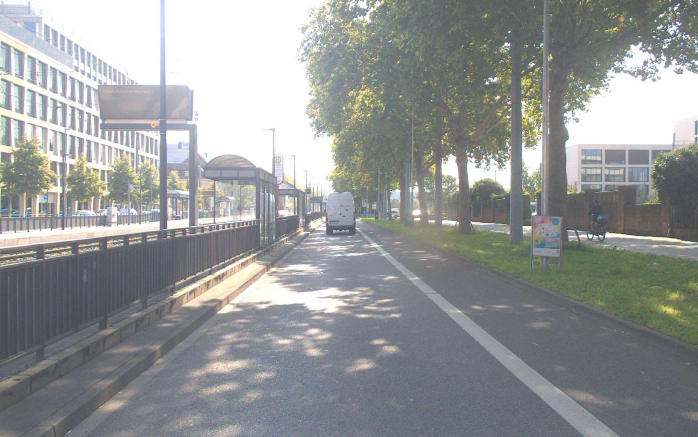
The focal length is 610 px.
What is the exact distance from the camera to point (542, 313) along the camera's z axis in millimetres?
9068

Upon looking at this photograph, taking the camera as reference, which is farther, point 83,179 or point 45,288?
point 83,179

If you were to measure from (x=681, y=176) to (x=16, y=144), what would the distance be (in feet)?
218

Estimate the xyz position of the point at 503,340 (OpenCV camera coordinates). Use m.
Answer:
(1.85, 1.38, 7.34)

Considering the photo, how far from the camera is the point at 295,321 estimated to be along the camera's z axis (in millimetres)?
8876

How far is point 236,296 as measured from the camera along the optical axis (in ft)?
37.8

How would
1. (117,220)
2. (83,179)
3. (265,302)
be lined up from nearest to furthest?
(265,302), (117,220), (83,179)

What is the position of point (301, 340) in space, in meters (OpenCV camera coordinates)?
(-0.57, 1.40, 7.44)

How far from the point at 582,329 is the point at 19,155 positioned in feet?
201

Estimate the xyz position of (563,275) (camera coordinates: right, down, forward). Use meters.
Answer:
(4.46, 1.13, 12.75)

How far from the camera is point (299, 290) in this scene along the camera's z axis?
40.8 ft

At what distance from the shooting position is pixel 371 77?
30.5m

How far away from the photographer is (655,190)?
29490 mm

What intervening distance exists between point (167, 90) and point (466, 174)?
2466cm

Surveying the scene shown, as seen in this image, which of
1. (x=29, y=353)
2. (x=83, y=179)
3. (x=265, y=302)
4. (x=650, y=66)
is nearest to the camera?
(x=29, y=353)

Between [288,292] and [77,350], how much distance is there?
6478mm

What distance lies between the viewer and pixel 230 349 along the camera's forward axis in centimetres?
694

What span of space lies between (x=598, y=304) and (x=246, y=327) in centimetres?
507

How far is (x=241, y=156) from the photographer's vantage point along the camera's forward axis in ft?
66.5

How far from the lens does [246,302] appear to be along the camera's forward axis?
10885 millimetres

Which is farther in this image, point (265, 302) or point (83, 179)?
point (83, 179)

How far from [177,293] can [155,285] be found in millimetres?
1013

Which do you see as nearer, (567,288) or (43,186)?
(567,288)
